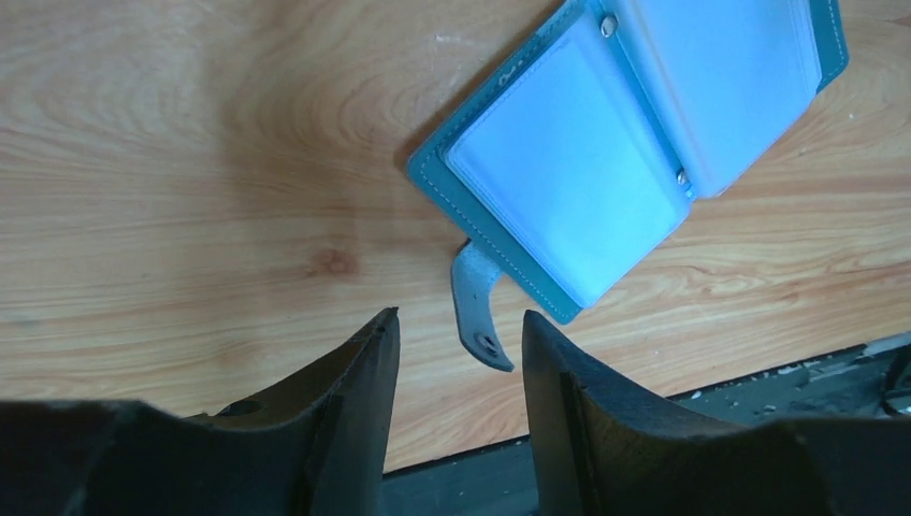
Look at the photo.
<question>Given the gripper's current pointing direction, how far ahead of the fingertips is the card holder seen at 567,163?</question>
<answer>4.5 centimeters</answer>
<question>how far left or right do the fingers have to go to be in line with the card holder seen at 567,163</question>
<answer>Right by 3.7 centimeters</answer>
